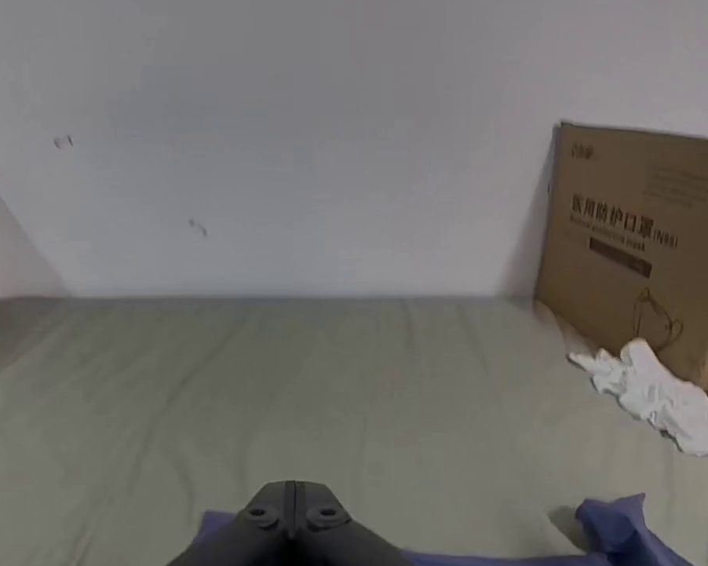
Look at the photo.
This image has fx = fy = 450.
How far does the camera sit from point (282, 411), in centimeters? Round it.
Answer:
Looks like 62 centimeters.
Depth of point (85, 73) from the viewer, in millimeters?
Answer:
I'd estimate 816 millimeters.
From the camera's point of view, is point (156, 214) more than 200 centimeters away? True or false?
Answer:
False.
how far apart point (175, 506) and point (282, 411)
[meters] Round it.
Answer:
Just about 0.22 meters.
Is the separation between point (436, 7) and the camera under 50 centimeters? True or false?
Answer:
False.
